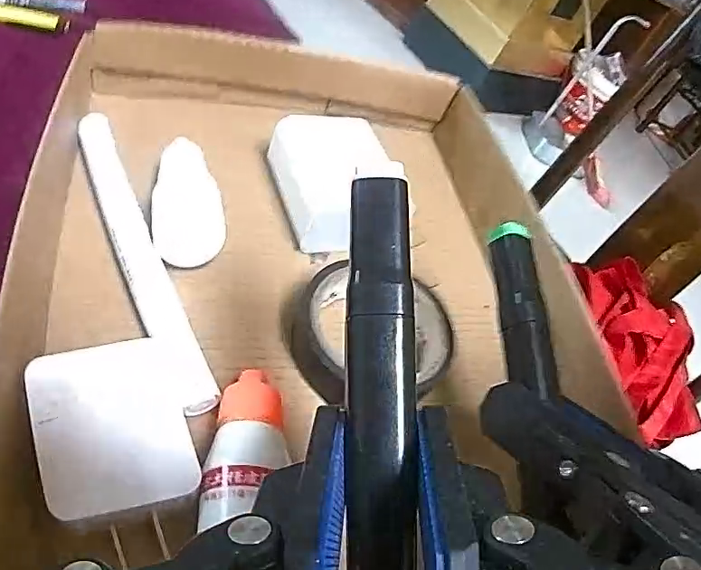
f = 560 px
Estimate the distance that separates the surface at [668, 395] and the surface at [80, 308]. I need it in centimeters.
63.7
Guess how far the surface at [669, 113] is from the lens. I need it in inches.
108.0
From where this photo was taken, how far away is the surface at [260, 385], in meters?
0.170
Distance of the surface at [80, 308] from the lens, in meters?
0.184
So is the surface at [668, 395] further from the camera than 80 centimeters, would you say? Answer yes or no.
No.
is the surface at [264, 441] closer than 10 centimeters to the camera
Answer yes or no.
No.
